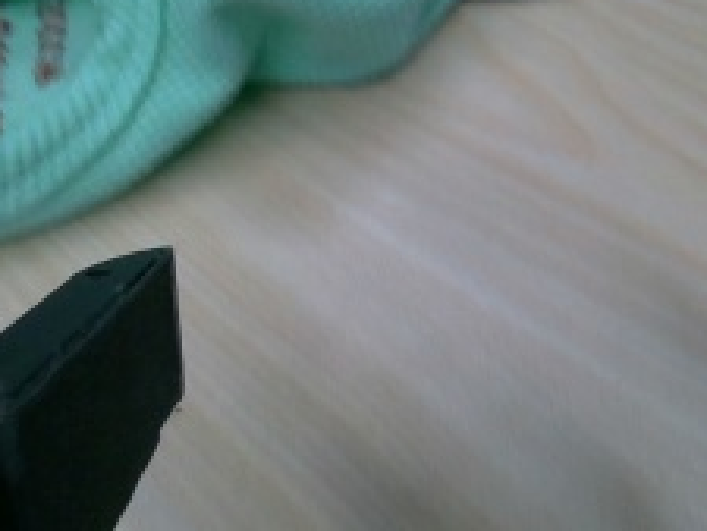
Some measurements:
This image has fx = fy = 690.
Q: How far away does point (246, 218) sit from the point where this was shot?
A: 161 mm.
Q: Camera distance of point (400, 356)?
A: 141 mm.
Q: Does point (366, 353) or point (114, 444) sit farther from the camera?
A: Point (366, 353).
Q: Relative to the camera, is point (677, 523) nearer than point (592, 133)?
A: Yes.
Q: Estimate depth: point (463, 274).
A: 149 mm.
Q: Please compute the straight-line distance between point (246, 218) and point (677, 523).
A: 109 mm.
